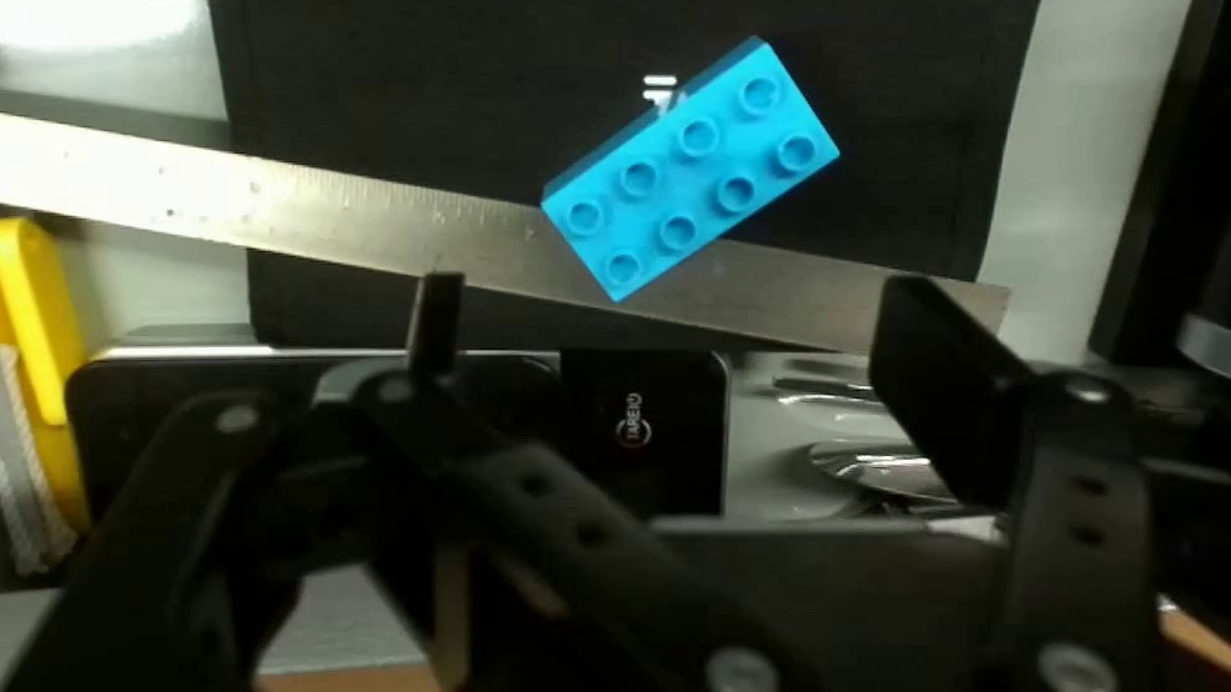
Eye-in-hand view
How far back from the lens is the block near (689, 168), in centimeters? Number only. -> 23.4
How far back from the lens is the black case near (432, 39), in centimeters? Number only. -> 23.9
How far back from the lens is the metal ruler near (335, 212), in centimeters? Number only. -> 24.6
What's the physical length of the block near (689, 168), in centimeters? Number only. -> 6.9
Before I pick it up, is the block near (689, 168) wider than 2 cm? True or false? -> True
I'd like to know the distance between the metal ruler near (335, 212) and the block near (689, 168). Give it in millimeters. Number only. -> 94
